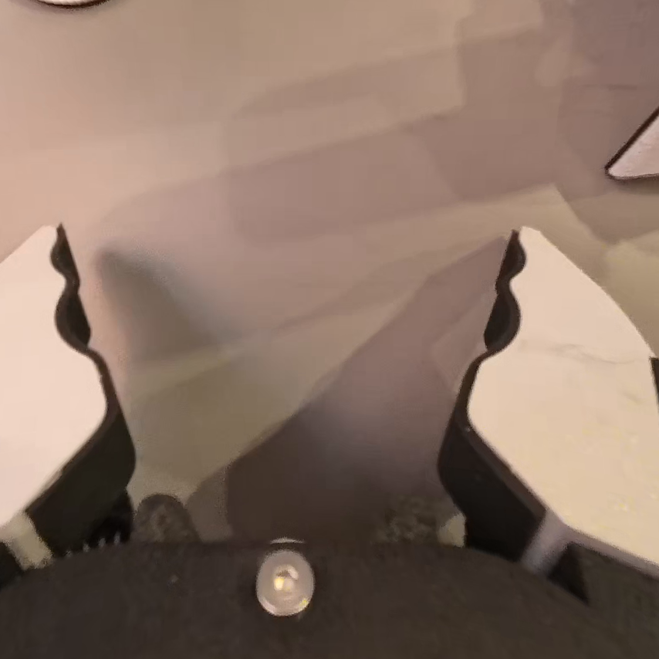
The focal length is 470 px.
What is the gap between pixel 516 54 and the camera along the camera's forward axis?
13.8 centimetres

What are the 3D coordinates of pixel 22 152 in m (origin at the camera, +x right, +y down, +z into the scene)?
(-0.100, -0.058, 0.137)

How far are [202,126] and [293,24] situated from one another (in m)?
0.045

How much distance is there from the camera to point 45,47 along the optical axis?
0.136 m

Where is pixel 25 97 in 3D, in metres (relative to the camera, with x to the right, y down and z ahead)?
(-0.101, -0.078, 0.136)

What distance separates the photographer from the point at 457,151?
5.46 inches

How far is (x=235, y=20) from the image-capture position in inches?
5.37

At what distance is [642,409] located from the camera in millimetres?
80

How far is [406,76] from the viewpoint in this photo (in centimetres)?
13.8

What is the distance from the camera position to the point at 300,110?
138 millimetres

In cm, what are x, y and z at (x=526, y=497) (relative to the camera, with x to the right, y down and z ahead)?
(2.4, 2.0, 6.8)

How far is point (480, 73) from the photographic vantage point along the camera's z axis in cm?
13.8

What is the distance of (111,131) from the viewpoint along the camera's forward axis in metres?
0.137
